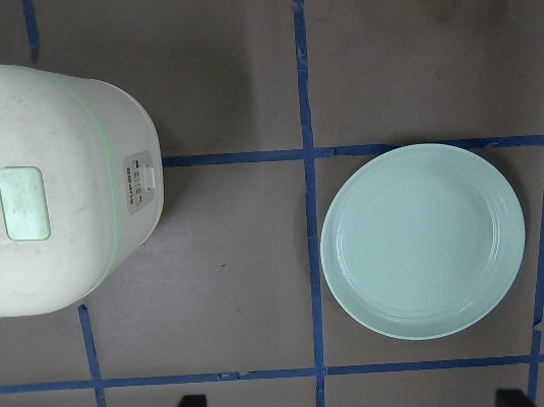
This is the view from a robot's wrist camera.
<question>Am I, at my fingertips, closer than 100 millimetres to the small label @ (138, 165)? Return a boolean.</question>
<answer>false</answer>
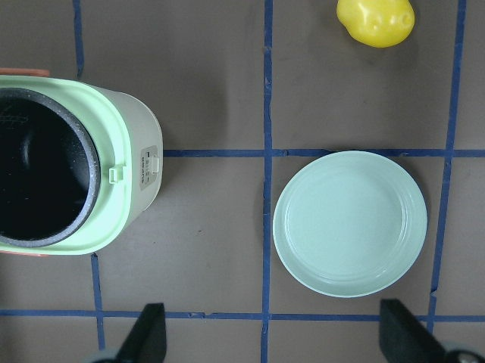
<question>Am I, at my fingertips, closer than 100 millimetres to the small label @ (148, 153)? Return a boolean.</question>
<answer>false</answer>
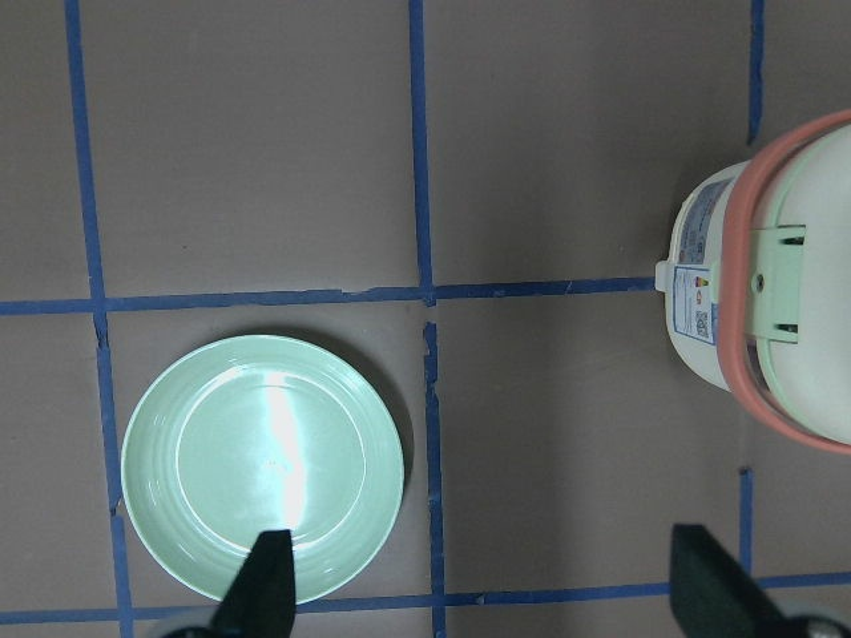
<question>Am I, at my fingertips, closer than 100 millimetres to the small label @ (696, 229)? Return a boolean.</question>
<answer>false</answer>
